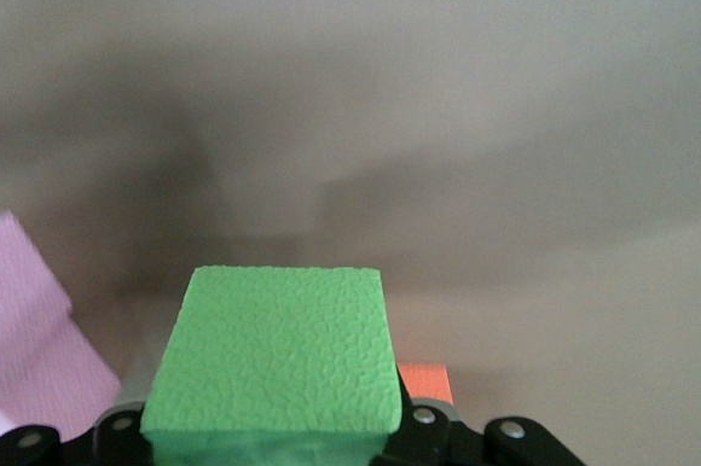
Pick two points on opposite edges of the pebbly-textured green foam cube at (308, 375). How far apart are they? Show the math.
Actual span ≈ 5.7 cm
Opposite edges: (158, 374), (397, 377)
Apparent span = √((397 − 158)² + (377 − 374)²) = 239 px
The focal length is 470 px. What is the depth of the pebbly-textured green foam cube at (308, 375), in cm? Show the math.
Distance from the camera = focal length × actual span ÷ apparent span = 470 × 5.7 ÷ 239 = 11.2 cm
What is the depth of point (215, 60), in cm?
18.5
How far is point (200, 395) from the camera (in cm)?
10.6
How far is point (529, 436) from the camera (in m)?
0.102
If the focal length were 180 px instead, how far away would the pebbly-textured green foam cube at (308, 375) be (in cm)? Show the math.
Distance from the camera = focal length × actual span ÷ apparent span = 180 × 5.7 ÷ 239 = 4.3 cm
